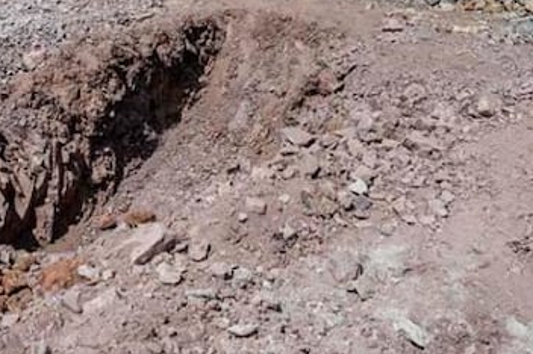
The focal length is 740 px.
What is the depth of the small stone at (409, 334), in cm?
588.7
